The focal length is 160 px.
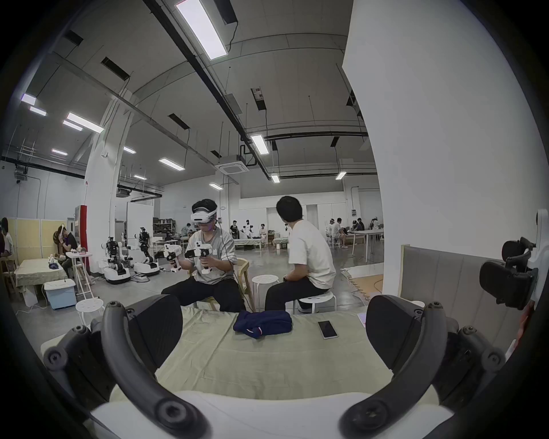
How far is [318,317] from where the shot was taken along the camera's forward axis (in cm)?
84.3

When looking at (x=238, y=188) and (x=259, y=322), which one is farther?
(x=238, y=188)

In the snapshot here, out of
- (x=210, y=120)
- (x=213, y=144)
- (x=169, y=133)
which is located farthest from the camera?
(x=213, y=144)

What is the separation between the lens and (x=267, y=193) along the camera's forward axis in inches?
354.96

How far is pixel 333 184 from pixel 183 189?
360.82 inches

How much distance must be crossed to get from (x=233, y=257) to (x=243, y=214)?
777.8cm

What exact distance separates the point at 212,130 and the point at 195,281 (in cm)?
680.4

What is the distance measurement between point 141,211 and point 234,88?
487.2 centimetres

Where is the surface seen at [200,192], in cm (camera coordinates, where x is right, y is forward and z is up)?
(-454.3, 915.1, 168.2)

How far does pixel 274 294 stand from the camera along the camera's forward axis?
119.4cm

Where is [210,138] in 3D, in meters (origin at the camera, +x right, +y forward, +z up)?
(-2.949, 6.544, 3.790)

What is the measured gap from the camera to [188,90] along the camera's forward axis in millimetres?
3553

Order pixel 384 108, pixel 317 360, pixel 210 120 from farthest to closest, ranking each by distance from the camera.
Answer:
1. pixel 210 120
2. pixel 384 108
3. pixel 317 360

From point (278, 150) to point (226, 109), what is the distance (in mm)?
5516

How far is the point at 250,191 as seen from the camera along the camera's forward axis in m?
9.080

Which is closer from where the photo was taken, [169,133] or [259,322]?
[259,322]

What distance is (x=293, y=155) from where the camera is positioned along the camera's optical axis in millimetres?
8638

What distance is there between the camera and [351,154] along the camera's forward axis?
8464 millimetres

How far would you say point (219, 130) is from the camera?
6.089 meters

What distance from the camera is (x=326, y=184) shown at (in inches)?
345.96

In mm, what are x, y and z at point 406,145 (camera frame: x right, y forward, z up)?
(909, 803, 513)

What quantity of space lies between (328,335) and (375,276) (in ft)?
8.057

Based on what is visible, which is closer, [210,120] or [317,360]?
[317,360]
